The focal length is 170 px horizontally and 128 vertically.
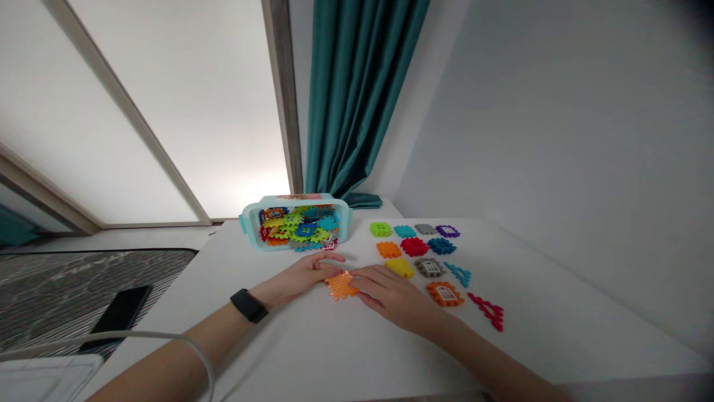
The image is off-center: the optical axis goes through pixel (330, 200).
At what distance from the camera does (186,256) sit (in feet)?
2.095

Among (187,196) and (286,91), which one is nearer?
(286,91)

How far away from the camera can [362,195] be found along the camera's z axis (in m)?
1.255

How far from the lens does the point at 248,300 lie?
0.862ft

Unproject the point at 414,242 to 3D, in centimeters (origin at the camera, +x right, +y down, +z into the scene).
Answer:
(22.2, 14.8, 46.0)

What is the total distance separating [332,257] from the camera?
34.4 cm

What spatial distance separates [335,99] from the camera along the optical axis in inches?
27.53

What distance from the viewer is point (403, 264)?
16.11 inches

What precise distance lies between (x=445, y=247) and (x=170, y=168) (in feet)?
4.956

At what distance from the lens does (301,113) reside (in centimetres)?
86.5

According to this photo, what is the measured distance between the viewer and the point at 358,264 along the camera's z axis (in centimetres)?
41.6

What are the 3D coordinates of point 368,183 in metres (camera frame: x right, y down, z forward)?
(0.267, -0.159, 1.222)

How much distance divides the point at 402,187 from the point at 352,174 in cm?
39.8

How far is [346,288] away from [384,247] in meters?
0.196

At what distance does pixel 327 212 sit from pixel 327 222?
1.80 inches

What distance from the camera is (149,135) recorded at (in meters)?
0.933

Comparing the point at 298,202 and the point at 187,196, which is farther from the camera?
the point at 187,196

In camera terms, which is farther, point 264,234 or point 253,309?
point 264,234

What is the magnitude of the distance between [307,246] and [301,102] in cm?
86.8

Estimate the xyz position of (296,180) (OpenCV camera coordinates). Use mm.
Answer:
(-214, -173, 1129)

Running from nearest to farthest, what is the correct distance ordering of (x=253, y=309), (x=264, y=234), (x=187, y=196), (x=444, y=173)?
(x=253, y=309)
(x=264, y=234)
(x=444, y=173)
(x=187, y=196)

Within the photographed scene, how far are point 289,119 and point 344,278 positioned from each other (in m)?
0.953

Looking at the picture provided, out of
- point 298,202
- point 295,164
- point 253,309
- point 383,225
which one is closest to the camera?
point 253,309
